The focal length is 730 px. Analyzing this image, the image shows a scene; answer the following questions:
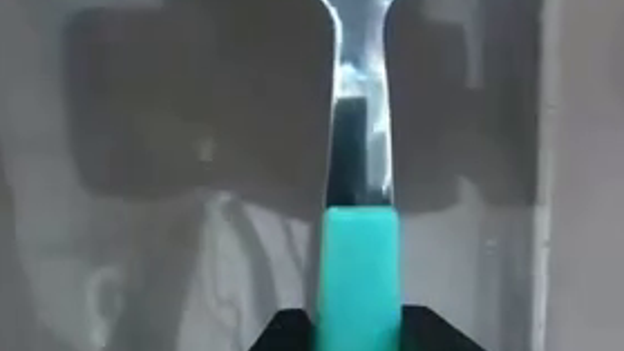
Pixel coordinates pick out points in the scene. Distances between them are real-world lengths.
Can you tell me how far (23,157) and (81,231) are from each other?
1.7 centimetres

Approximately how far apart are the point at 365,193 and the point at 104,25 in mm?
58

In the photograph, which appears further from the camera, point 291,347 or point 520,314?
point 520,314

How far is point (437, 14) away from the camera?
12.5 centimetres

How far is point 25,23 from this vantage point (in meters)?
0.128

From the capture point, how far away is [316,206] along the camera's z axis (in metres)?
0.136

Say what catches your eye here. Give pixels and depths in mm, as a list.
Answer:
- teal-handled spoon [356, 164]: 101 mm

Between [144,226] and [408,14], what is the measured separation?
62 mm

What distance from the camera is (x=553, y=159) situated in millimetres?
133

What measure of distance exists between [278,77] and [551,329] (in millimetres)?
73

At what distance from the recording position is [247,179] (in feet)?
0.442

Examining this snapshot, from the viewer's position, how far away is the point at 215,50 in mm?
128

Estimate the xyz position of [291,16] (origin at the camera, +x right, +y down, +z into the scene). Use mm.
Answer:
(-3, -27, 126)

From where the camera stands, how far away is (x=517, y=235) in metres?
0.137

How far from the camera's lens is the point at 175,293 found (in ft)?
0.467

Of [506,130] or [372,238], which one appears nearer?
[372,238]

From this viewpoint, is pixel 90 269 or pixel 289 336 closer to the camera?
pixel 289 336

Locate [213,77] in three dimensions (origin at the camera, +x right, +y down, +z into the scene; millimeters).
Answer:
(-17, -17, 129)
